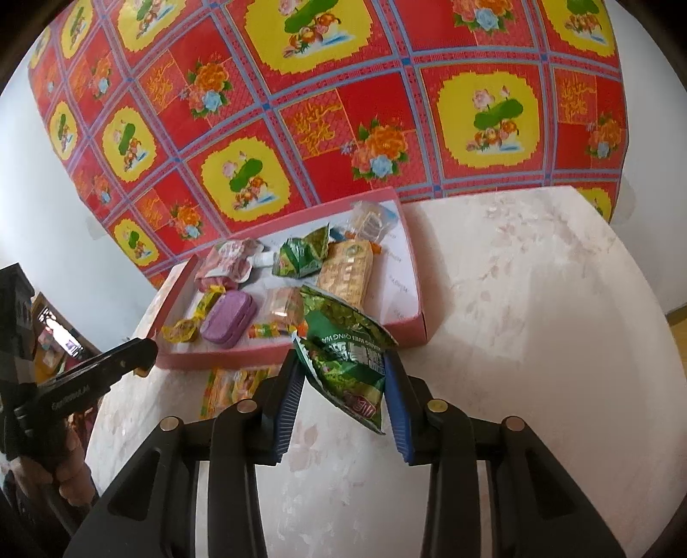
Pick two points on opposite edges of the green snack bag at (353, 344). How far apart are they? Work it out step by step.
True size: about 3.9 cm
Opposite edges: (320, 392), (371, 319)
Size in the image = sqrt((371 - 320)^2 + (392 - 319)^2) = 89 px
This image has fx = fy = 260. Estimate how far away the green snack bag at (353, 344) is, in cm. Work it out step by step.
Depth = focal length * true size / size in the image = 260 * 3.9 / 89 = 11.4 cm
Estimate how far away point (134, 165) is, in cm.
26.4
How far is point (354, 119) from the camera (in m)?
0.226
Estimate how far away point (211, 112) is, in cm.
22.1
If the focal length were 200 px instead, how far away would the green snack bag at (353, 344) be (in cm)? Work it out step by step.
Depth = focal length * true size / size in the image = 200 * 3.9 / 89 = 8.8 cm
